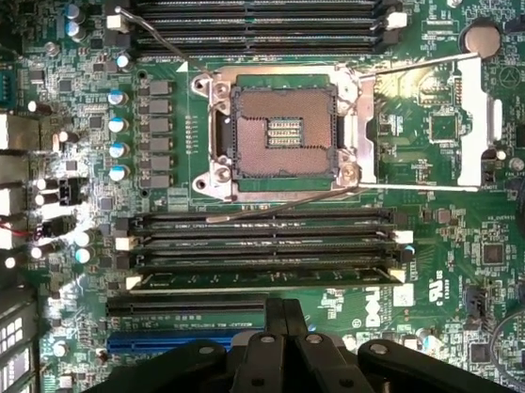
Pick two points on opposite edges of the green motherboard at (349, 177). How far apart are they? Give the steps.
True size ≈ 24.7 cm
Endpoints: (86, 184), (515, 173)
Size in pixels = sqrt((515 - 86)^2 + (184 - 173)^2) = 429 px
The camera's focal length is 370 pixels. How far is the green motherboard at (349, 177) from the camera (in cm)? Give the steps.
Depth = focal length * true size / size in pixels = 370 * 24.7 / 429 = 21.3 cm
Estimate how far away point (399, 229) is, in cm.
19.9
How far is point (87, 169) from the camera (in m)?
0.209
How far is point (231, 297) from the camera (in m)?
0.212
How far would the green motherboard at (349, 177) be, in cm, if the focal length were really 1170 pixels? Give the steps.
Depth = focal length * true size / size in pixels = 1170 * 24.7 / 429 = 67.4 cm
